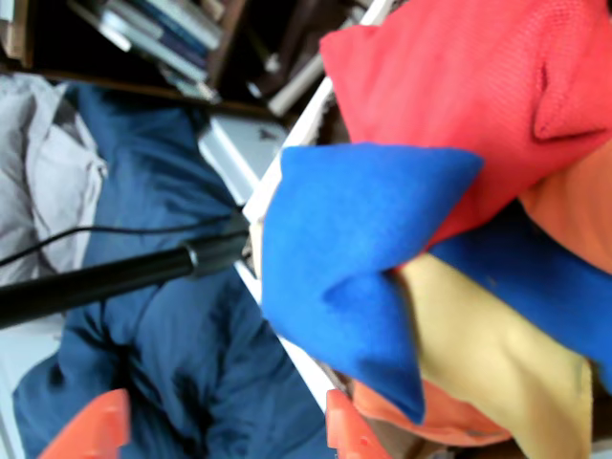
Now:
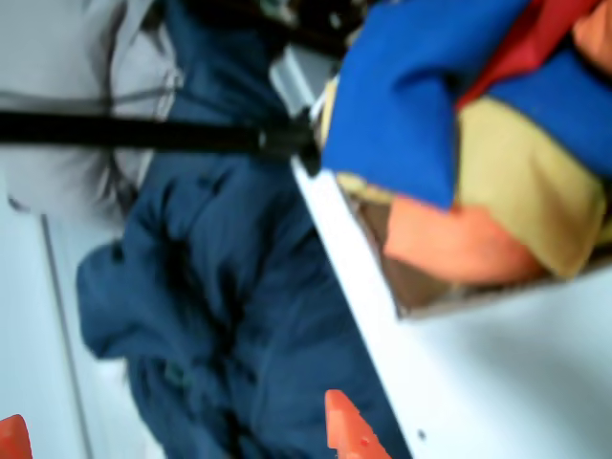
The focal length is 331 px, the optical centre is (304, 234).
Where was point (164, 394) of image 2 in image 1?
out of view
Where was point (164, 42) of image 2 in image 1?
[82, 132]
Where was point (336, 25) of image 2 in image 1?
[258, 94]
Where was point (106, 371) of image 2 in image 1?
out of view
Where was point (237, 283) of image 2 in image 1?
[199, 387]
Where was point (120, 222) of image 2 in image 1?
[59, 321]
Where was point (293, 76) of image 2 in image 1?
[223, 149]
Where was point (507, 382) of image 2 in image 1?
out of view
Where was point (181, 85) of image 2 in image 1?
[106, 174]
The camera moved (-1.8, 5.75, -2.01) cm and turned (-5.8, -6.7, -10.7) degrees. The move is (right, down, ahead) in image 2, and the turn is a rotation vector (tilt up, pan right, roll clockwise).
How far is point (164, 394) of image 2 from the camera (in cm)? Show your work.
Match in image 1: out of view, so can't triangulate
Depth ≈ 70.6 cm
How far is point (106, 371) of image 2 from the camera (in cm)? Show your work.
Match in image 1: out of view, so can't triangulate
Depth ≈ 91.2 cm
